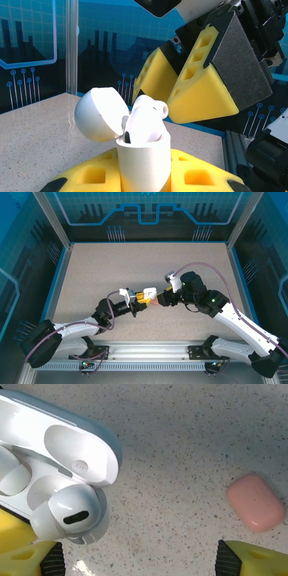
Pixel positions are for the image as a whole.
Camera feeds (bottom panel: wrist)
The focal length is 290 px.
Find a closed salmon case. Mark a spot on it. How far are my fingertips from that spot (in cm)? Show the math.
Where the fingertips would meet: pixel (139, 555), depth ≈ 9.3 cm
Closed salmon case: pixel (256, 502), depth ≈ 29.9 cm
Forward = object depth - fingertip depth = 29.9 - 9.3 = 20.6 cm
Right of the fingertips ≈ 12.4 cm
Down from the fingertips ≈ 2.2 cm
Straight-line distance = √(forward² + right² + down²) = √(20.6² + 12.4² + 2.2²) = 24.1 cm
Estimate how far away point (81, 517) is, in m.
0.092
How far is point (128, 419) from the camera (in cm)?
42.6
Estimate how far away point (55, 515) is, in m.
0.093
